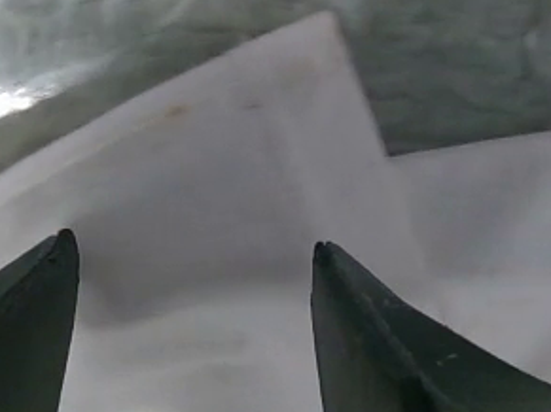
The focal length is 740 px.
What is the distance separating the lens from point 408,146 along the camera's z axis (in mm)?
160

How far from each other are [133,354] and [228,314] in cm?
2.5

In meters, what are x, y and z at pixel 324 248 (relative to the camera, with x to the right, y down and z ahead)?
(0.009, 0.008, 0.148)

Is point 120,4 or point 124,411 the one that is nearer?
point 120,4

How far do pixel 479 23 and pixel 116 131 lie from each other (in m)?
0.077

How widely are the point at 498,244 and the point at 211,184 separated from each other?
0.066m

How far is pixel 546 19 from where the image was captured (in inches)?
5.88

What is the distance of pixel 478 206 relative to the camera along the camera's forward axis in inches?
6.52

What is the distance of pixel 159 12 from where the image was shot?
0.145 metres

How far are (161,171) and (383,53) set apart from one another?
5.1 centimetres

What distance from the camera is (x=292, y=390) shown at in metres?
0.184

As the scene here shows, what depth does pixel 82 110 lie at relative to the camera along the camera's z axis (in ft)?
0.501

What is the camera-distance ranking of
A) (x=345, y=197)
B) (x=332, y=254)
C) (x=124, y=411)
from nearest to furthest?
(x=332, y=254)
(x=345, y=197)
(x=124, y=411)

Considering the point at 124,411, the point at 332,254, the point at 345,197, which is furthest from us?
the point at 124,411

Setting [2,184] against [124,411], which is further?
[124,411]

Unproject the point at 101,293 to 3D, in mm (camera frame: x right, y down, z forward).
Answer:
(-40, 20, 167)

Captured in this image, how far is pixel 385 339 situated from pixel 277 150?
0.067m

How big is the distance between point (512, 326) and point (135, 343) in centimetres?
8.9

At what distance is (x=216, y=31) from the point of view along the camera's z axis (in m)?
0.147

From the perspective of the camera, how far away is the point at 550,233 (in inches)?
6.65

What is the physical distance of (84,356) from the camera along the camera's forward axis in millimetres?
175

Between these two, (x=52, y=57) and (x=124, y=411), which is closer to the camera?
(x=52, y=57)

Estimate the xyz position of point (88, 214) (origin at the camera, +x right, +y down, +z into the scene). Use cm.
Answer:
(-4.0, 0.2, 15.6)
